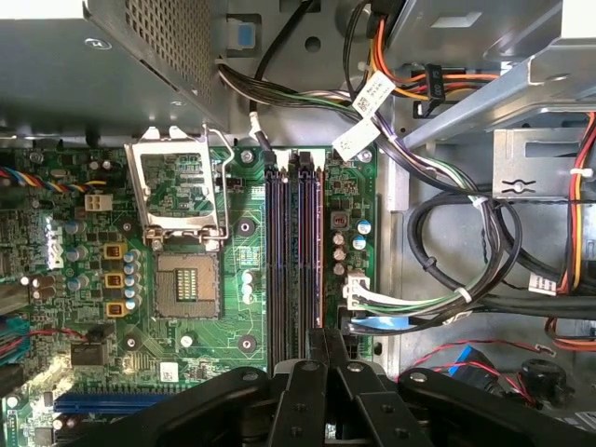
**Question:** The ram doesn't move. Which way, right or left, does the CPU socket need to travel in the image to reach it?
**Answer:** Right

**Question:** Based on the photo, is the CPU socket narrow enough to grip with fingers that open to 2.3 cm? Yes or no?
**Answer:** No

